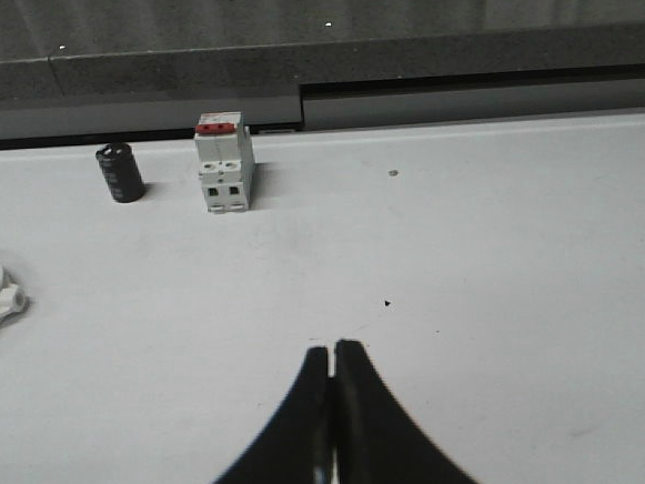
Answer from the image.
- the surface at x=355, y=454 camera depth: 3.1 inches
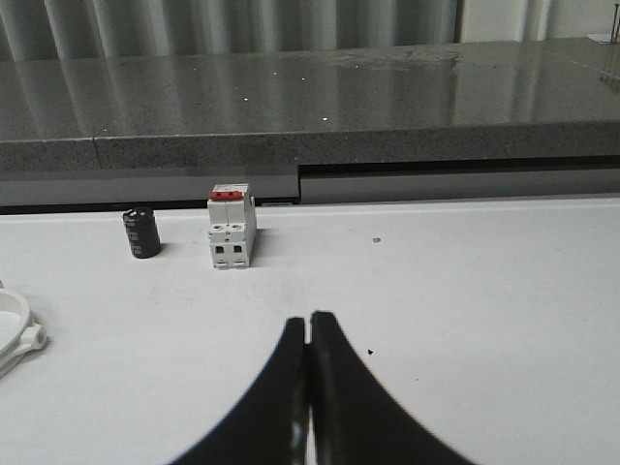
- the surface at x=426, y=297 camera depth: 16.3 inches
